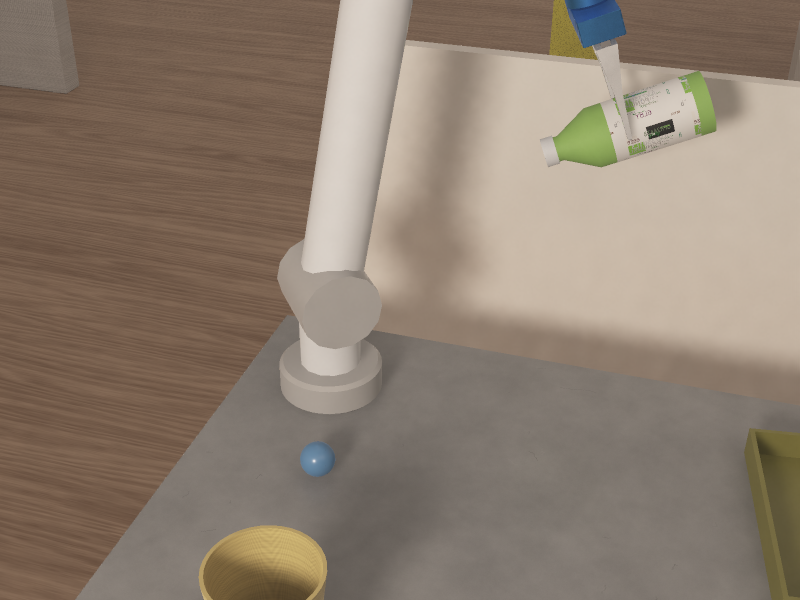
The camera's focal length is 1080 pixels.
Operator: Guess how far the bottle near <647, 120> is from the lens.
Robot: 106.0 centimetres
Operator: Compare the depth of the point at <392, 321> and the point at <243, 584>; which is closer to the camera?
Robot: the point at <243, 584>
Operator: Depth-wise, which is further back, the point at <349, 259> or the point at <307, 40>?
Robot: the point at <307, 40>
